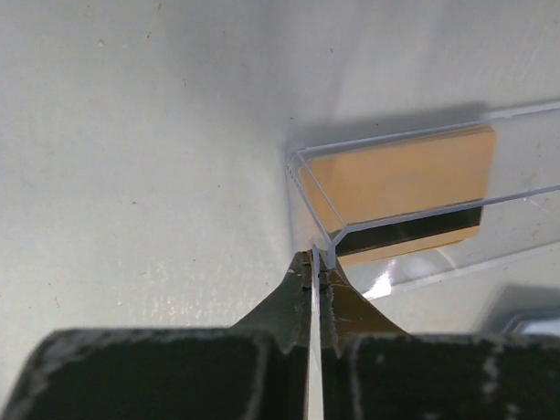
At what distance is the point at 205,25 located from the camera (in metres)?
0.129

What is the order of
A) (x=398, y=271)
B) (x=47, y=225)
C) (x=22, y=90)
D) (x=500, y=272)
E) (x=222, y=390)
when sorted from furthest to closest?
(x=500, y=272)
(x=398, y=271)
(x=47, y=225)
(x=22, y=90)
(x=222, y=390)

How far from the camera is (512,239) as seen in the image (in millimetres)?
211

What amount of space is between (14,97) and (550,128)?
0.719 feet

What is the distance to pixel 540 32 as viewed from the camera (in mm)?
153

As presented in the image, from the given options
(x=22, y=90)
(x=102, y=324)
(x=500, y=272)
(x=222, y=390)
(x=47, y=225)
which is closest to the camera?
(x=222, y=390)

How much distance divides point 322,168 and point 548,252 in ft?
0.547

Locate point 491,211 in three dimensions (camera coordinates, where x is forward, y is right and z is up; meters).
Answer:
(0.197, 0.112, -0.001)

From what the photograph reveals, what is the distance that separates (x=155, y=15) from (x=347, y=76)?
68mm

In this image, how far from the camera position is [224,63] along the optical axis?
136 mm

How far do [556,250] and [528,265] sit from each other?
21 mm

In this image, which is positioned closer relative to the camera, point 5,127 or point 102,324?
point 5,127

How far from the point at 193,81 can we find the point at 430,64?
9.1cm

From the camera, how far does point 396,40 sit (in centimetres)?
14.4

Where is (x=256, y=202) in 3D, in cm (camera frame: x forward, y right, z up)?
(16.5, -0.9, 0.3)

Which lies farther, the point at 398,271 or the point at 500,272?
the point at 500,272

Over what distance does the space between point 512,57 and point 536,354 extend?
0.166m

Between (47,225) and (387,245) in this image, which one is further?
(387,245)

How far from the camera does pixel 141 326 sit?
0.606 ft

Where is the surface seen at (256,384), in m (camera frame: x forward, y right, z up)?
(0.034, -0.002, -0.015)

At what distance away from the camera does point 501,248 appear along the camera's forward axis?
8.39 inches

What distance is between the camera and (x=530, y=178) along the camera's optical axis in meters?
0.191

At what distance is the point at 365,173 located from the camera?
165mm
